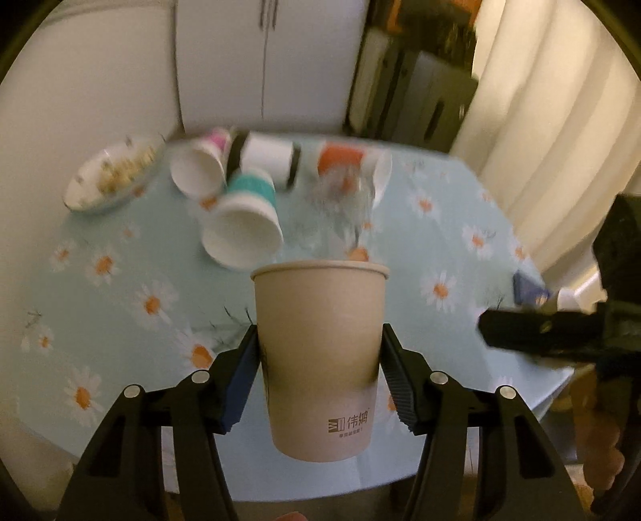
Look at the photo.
Point to the daisy tablecloth, then give the depth in cm.
(120,305), 19.2 centimetres
What distance separates the spot at (196,272) from the camera?
About 22.9 centimetres.
Let me know the depth of the spot at (113,242).
It's roughly 23.1 centimetres from the lens.
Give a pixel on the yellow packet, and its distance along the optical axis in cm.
I can't answer that: there isn't a yellow packet in the photo.
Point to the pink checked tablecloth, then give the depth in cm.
I can't spot any pink checked tablecloth.
Is a beige paper cup in the frame?
Yes.
